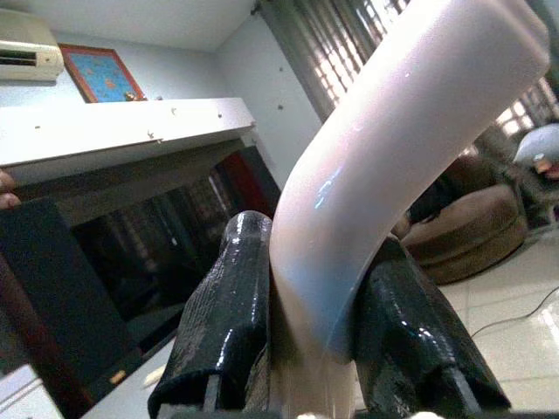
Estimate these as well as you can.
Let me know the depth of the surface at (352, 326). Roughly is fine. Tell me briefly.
The surface at (352, 326) has a depth from the camera of 3 inches.

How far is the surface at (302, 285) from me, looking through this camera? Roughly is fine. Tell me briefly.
Measured from the camera, the surface at (302, 285) is 3 inches away.

